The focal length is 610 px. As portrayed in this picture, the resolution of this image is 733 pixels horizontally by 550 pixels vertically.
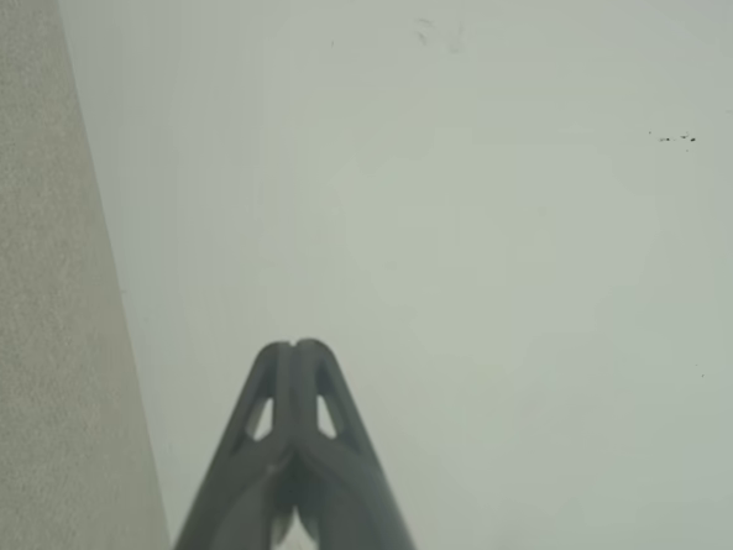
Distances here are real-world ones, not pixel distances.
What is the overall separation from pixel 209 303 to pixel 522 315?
35.0 cm

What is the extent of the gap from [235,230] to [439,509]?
1.607ft

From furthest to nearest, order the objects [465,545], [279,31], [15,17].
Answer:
1. [465,545]
2. [279,31]
3. [15,17]

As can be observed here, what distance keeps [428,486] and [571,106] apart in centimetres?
51.0

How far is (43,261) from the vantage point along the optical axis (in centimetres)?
29.0

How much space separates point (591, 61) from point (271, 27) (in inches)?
11.29

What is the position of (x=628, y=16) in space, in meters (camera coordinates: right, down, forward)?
(0.226, -0.224, 0.553)

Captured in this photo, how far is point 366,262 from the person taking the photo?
65.5 cm

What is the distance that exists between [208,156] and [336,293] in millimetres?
201

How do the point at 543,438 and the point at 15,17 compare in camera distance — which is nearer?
the point at 15,17

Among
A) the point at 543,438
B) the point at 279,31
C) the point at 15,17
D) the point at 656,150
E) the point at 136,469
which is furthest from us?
the point at 543,438

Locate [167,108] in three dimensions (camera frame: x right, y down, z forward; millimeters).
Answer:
(-184, -155, 555)

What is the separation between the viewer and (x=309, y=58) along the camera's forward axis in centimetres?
54.8

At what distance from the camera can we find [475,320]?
697 millimetres

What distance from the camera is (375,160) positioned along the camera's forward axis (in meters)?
0.601

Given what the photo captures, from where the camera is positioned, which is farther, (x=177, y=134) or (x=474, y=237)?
(x=474, y=237)

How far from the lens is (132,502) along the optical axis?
0.417 metres

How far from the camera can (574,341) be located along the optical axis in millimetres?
703

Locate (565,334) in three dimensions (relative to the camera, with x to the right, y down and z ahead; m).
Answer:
(0.224, 0.067, 0.700)

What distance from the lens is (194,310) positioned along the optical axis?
2.195 feet

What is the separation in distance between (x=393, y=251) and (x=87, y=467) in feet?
1.295

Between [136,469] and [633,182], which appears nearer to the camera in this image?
[136,469]

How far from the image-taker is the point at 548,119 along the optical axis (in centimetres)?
59.4
